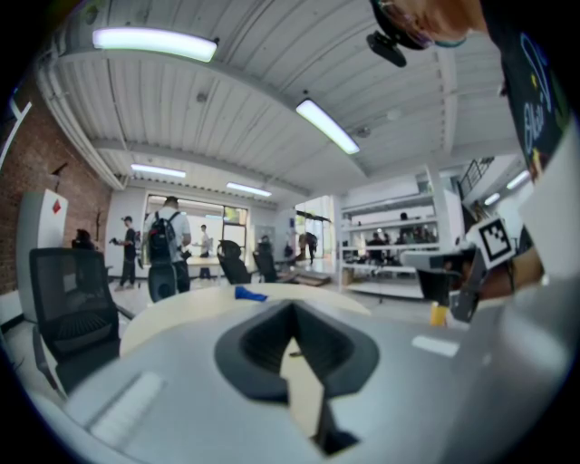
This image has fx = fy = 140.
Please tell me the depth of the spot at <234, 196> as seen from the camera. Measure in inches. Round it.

181 in

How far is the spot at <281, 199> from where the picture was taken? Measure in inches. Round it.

201 in

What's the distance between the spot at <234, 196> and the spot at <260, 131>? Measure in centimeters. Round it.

307 cm

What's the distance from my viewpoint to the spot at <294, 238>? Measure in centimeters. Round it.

558 cm

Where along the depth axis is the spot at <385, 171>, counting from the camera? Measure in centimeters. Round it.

279 cm

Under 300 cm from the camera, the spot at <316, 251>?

no

